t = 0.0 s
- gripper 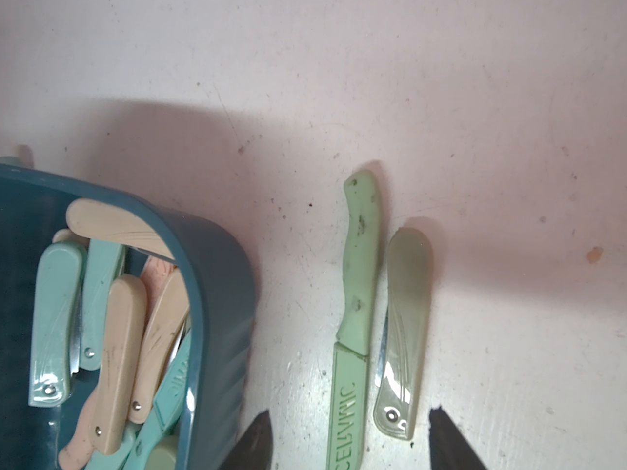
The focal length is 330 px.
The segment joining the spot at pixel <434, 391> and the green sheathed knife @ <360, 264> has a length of 7.3 cm.
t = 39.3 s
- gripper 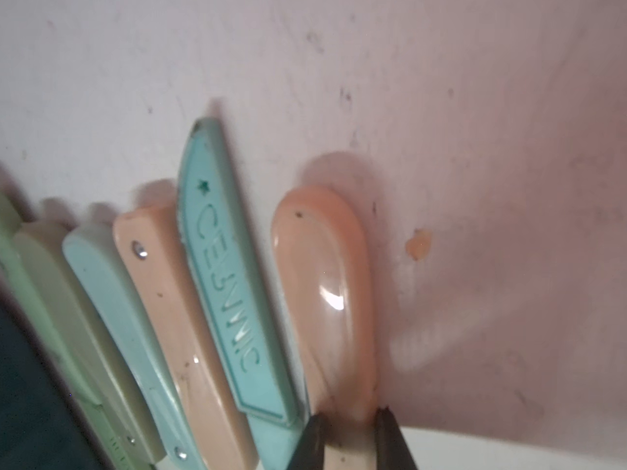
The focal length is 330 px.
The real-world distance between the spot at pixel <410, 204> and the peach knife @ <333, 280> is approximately 2.4 cm.
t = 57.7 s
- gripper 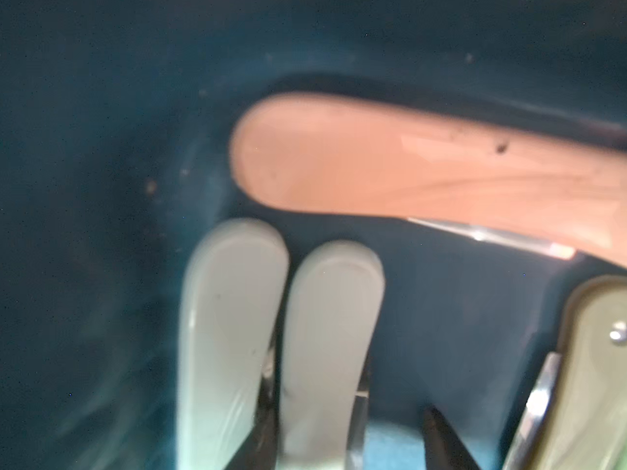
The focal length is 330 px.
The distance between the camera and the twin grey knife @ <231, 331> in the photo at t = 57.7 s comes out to 8.3 cm.
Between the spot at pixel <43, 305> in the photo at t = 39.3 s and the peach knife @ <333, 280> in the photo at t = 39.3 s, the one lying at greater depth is the spot at pixel <43, 305> in the photo at t = 39.3 s.
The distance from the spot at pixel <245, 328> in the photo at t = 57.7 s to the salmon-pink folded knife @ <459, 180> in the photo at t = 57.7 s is 5.9 cm.
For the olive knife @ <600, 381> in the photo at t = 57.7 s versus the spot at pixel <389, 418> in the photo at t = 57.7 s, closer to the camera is the olive knife @ <600, 381> in the photo at t = 57.7 s.
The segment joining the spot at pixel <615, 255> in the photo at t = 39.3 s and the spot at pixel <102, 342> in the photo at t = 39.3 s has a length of 15.6 cm.
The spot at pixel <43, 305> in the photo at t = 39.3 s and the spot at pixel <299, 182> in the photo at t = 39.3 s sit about 11.5 cm from each other.
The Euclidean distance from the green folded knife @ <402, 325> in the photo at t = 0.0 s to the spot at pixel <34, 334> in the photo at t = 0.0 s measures 23.8 cm.
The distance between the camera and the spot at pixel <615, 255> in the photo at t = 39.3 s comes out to 5.8 cm.
